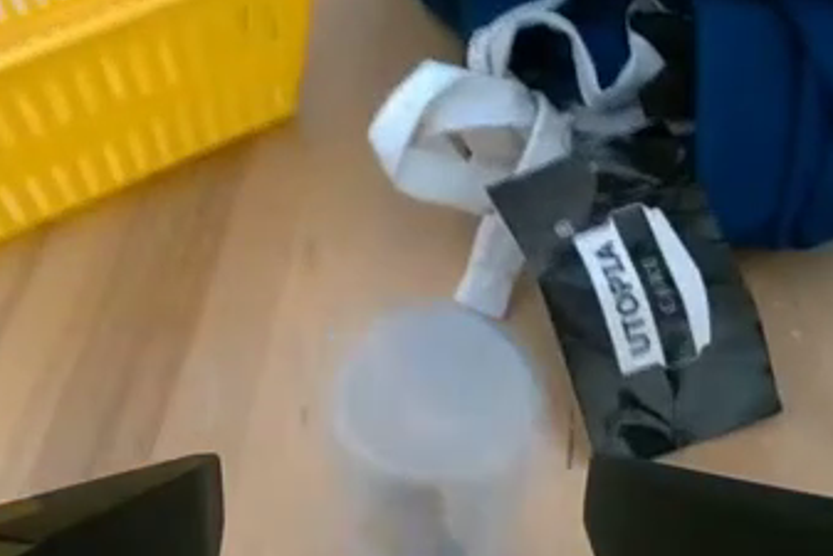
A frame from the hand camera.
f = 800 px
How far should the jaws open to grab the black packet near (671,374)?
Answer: Around 4 cm
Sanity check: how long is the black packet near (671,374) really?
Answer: Around 7 cm
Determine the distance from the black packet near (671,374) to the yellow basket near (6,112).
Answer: Around 16 cm
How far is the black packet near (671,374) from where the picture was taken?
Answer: Around 17 cm
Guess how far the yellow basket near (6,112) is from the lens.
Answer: Around 18 cm
